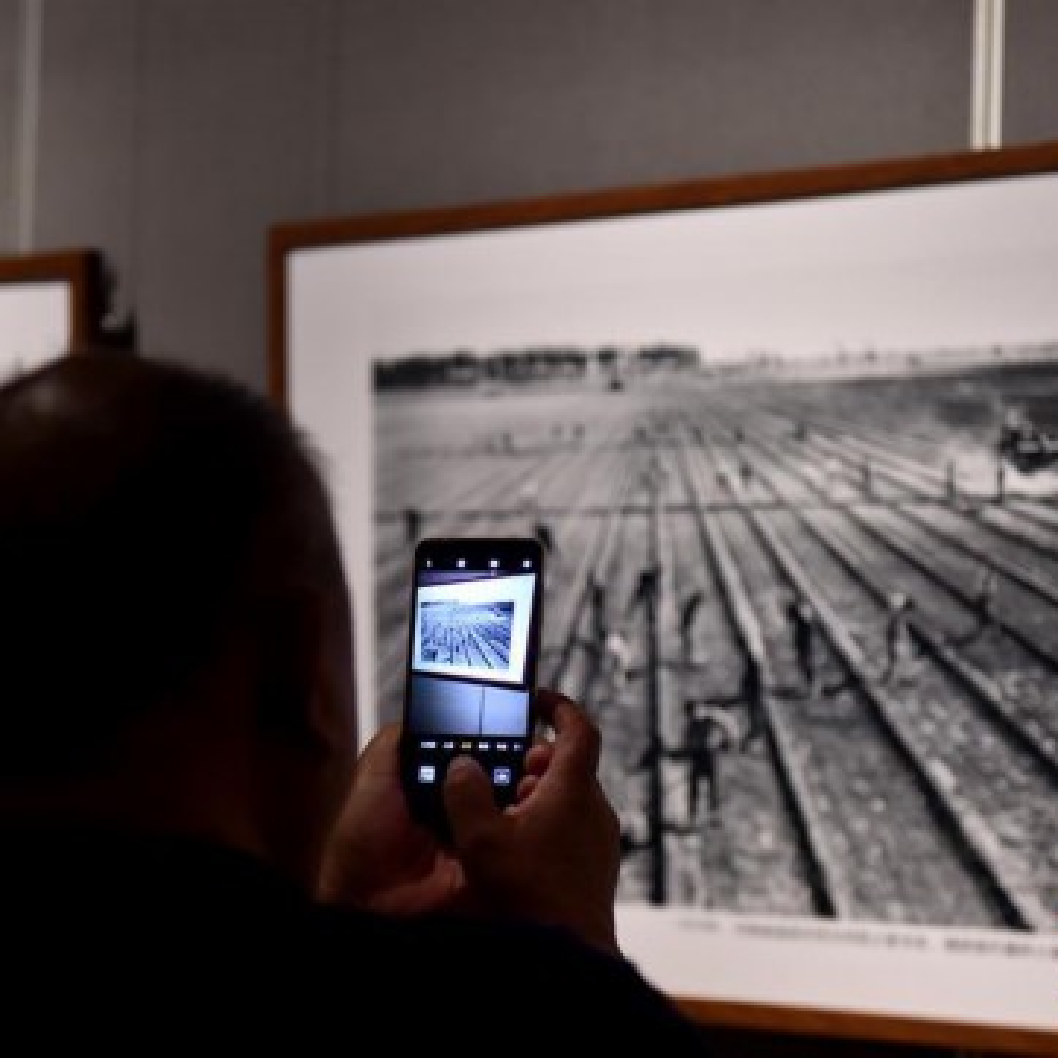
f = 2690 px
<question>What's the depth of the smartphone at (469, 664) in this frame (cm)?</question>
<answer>Somewhere near 133.3 cm.</answer>
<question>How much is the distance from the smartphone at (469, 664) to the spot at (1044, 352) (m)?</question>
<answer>Roughly 0.573 m in a straight line.</answer>
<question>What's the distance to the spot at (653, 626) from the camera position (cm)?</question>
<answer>Looks like 187.0 cm.</answer>
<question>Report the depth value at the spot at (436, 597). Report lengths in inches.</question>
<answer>It's 53.6 in away.</answer>
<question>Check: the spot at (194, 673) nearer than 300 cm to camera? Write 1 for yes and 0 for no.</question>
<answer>1</answer>
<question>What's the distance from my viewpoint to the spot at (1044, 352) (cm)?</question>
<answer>It's roughly 173.9 cm from the lens.</answer>
